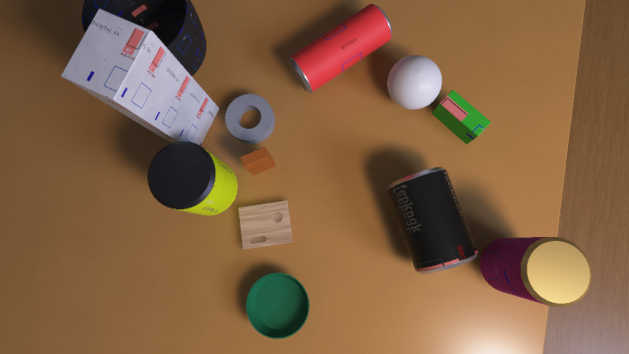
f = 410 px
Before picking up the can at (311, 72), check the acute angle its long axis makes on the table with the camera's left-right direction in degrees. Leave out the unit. 34
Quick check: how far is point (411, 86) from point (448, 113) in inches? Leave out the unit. 2.4
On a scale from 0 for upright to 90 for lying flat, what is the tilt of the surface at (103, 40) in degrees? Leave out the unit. 90
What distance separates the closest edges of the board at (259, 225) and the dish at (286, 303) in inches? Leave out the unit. 1.4
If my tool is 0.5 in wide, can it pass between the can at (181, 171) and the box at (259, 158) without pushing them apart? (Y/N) Y
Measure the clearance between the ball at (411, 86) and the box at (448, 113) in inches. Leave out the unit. 0.3
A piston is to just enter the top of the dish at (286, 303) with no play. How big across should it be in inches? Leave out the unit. 2.9
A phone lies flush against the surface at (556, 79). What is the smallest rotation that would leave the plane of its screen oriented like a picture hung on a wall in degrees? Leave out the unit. 90
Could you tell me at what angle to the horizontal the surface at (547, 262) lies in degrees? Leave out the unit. 0
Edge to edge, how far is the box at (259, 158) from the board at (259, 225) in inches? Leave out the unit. 1.6
